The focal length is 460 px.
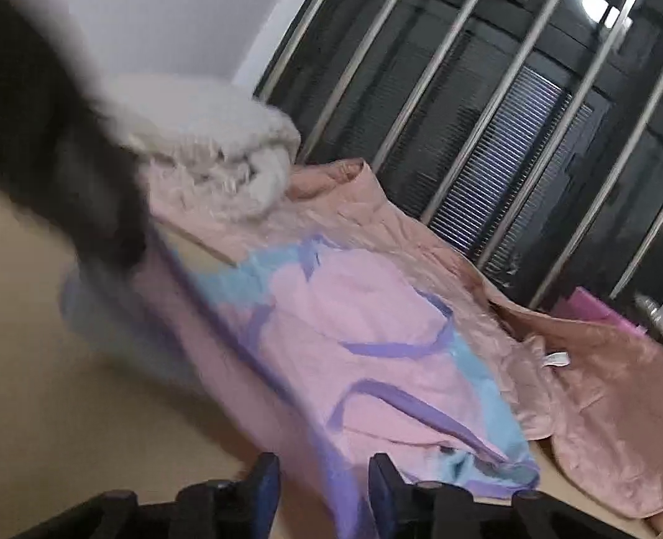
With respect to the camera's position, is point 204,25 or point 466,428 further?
point 204,25

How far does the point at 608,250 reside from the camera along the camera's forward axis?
803 millimetres

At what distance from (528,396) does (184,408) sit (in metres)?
0.334

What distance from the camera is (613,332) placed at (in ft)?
1.738

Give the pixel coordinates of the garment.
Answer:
[328, 376]

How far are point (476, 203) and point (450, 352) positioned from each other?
1.792ft

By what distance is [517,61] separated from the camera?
2.511 ft

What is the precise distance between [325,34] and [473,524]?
3.311 ft

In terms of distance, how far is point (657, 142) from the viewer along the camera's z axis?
762 millimetres

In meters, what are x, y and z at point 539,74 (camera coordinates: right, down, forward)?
(0.420, -0.419, 0.828)

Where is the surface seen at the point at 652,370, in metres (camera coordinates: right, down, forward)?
(0.390, 0.103, 0.453)

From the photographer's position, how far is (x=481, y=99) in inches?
33.38

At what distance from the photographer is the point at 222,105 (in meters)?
0.577

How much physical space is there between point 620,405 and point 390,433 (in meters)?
0.395

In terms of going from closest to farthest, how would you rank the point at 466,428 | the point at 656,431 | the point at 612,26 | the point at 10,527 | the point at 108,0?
the point at 10,527
the point at 466,428
the point at 656,431
the point at 108,0
the point at 612,26

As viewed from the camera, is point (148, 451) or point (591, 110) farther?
point (591, 110)

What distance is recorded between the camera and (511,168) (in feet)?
2.831

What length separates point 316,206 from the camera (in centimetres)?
79.2
